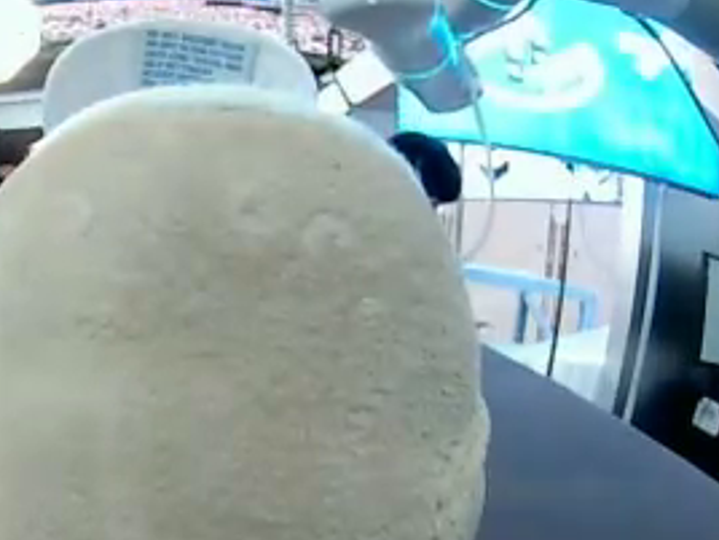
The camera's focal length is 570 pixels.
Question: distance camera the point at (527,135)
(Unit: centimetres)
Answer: 163.4 centimetres

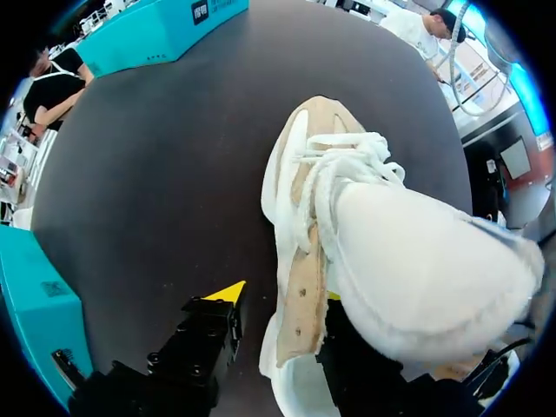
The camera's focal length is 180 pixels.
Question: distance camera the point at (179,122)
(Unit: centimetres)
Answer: 18.2 centimetres

